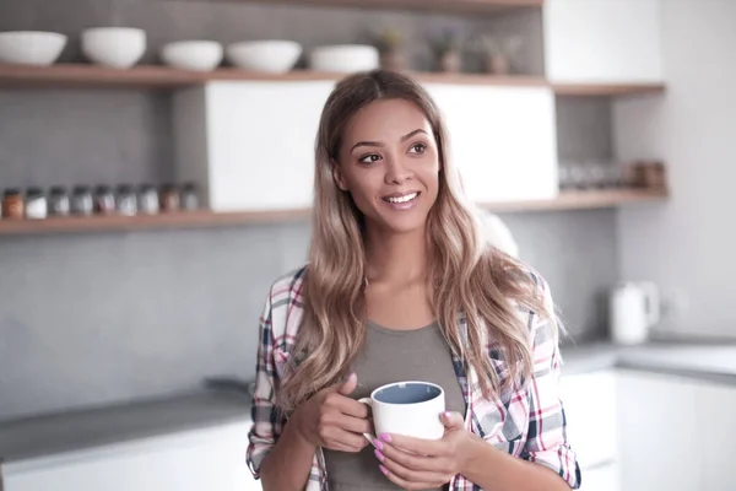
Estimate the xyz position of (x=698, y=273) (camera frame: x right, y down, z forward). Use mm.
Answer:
(1226, 102, 3801)

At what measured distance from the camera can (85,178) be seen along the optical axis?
3.05m

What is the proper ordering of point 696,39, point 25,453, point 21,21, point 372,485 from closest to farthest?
point 372,485
point 25,453
point 21,21
point 696,39

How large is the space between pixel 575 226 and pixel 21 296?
216 centimetres

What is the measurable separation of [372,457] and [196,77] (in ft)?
5.39

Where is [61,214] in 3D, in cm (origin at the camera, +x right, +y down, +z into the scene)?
(-84, -9, 282)

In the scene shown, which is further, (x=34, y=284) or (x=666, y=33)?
(x=666, y=33)

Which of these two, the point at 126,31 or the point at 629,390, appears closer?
the point at 126,31

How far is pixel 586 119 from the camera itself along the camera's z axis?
4094mm

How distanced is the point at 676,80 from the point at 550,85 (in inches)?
22.6

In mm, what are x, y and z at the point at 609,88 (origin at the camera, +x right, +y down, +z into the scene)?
(895, -581, 3807)

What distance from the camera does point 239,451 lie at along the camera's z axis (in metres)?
2.77

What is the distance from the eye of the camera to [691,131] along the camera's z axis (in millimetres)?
3805

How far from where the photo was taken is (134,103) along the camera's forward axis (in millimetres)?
3131

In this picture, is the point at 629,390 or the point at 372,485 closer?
the point at 372,485

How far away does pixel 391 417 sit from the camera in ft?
4.55

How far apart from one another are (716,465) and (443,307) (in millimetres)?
1950

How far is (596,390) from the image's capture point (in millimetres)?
3441

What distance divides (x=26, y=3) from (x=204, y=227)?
850 mm

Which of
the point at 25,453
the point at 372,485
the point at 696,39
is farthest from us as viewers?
the point at 696,39

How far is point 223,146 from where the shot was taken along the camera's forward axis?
2.96 metres

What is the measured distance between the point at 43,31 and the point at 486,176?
1.48m

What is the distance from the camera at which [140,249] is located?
3.16 m
